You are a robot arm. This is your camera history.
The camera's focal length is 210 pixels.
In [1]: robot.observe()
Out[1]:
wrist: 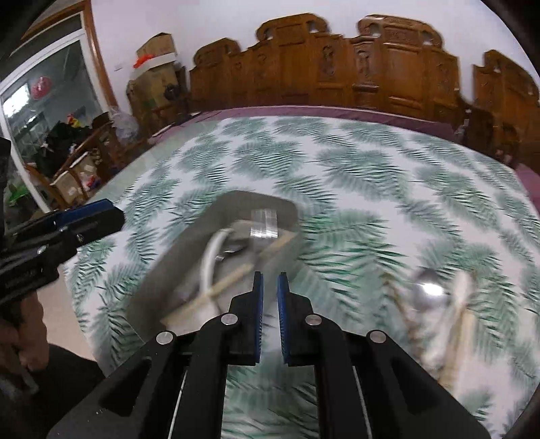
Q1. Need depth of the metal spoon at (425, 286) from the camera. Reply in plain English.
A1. Approximately 16.2cm.

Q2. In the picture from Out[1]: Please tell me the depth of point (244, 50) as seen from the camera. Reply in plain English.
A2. I'd say 111.6cm.

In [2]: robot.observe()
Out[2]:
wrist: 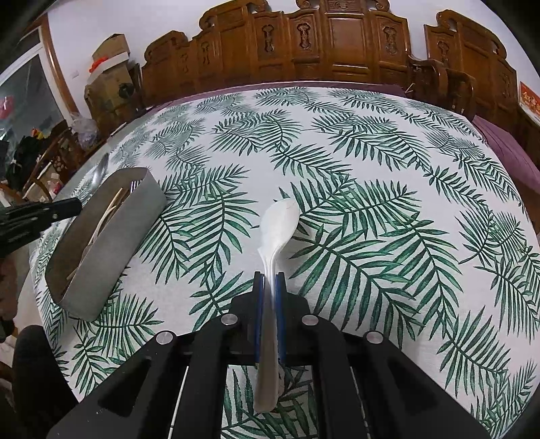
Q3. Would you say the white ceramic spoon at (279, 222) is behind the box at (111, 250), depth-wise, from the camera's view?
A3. nope

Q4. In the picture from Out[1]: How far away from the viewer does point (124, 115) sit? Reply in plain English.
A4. About 136.1cm from the camera.

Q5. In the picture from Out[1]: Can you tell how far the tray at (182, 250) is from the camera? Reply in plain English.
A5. 23.6cm from the camera.

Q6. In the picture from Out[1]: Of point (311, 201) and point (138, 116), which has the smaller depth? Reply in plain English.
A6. Point (311, 201) is in front.

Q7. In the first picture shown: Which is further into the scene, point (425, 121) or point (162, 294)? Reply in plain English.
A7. That's point (425, 121).

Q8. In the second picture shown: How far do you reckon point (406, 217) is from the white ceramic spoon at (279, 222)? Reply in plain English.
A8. ~13.4cm

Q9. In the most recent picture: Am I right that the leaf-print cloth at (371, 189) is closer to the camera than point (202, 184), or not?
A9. yep

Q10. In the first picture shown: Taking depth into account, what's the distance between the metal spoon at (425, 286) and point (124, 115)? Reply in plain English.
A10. 221.0cm

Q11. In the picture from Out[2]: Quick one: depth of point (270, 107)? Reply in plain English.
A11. It's roughly 41.2cm from the lens.

